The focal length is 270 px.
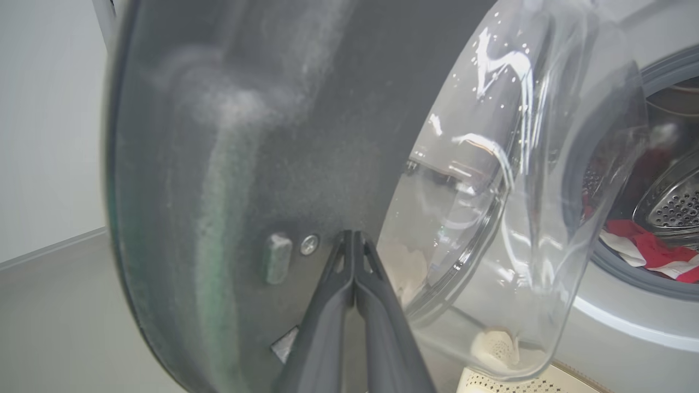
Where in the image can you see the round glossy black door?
[245,136]

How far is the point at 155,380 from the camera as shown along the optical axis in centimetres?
42.2
